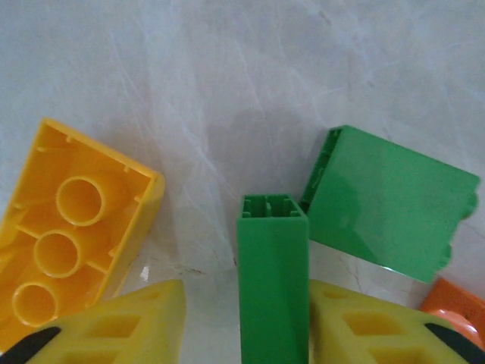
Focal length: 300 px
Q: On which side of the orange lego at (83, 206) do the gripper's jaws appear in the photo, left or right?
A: Right.
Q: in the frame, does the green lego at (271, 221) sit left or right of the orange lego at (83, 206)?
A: Right.
